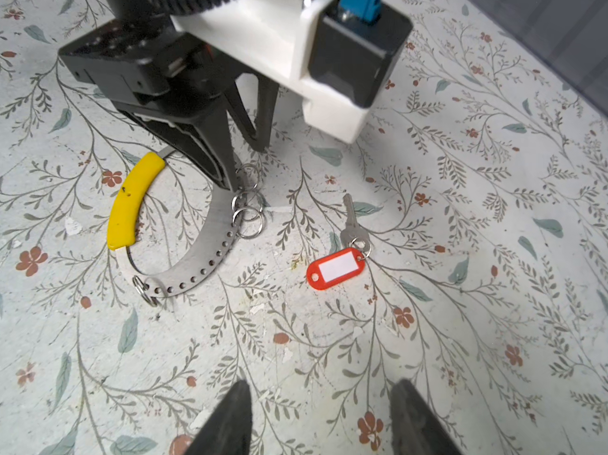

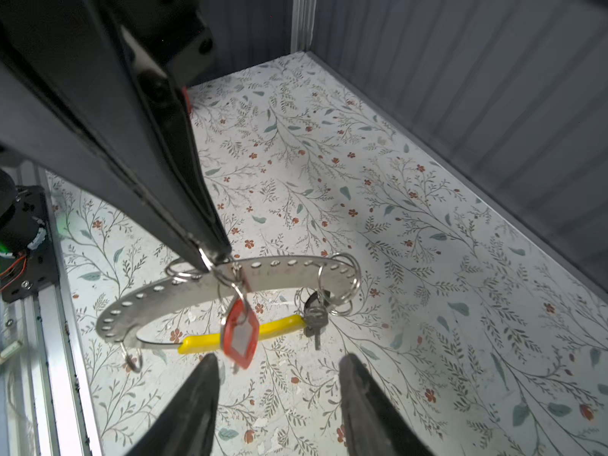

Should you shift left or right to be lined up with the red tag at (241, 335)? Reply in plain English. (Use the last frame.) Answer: Relative to my fingers, the red tag at (241, 335) is on my left.
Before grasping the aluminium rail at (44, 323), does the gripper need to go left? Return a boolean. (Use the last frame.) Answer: True
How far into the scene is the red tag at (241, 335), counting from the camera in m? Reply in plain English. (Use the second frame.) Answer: Measured from the camera, the red tag at (241, 335) is 0.107 meters away.
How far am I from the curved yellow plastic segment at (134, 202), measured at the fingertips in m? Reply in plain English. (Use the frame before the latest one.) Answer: From the fingertips, the distance to the curved yellow plastic segment at (134, 202) comes to 0.214 meters.
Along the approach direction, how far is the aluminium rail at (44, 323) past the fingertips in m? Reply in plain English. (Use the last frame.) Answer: The approach depth from the fingertips to the aluminium rail at (44, 323) is about 0.211 meters.
